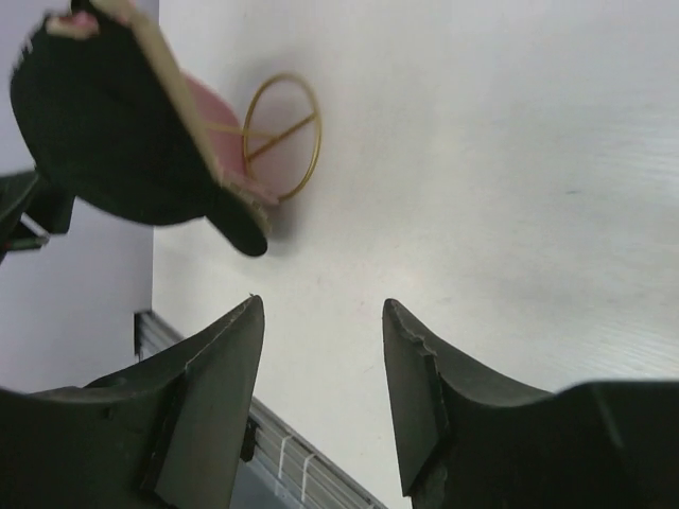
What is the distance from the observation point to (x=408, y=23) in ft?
1.18

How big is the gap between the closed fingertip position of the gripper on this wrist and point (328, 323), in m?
0.32

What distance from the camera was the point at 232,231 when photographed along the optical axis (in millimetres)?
426

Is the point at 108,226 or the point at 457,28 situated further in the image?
the point at 108,226

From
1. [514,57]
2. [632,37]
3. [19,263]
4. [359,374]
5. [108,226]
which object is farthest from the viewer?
[108,226]

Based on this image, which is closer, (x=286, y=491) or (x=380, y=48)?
(x=380, y=48)

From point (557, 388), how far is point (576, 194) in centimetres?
14.0

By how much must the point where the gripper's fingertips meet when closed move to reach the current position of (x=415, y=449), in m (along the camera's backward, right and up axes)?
(0.060, 0.023, -0.024)

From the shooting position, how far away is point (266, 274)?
1.769 feet

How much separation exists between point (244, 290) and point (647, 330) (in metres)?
0.46

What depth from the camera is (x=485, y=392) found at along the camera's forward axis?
2.68 inches

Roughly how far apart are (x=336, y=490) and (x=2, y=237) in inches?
17.53

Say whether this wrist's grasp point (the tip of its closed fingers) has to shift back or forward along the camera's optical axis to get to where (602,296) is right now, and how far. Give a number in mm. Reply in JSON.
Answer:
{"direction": "forward", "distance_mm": 128}

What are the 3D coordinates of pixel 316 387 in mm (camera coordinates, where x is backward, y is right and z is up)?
(-490, -27, -150)

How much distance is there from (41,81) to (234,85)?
0.28m

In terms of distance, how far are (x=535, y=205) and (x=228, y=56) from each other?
1.482 ft

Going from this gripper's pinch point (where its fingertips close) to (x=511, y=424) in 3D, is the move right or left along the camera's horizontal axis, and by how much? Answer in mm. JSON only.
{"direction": "right", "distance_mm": 26}

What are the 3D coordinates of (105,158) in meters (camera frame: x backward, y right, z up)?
(-0.323, -0.184, 0.080)

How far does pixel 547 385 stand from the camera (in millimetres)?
306

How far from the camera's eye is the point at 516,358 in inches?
12.66

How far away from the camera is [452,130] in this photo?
0.34 meters

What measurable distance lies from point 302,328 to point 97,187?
26.4 centimetres

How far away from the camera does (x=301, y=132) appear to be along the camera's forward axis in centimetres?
46.8

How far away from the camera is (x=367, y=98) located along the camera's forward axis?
0.40 metres

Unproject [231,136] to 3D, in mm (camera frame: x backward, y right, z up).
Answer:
(-523, -136, 157)

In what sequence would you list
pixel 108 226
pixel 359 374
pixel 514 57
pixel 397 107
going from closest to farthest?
pixel 514 57 < pixel 397 107 < pixel 359 374 < pixel 108 226
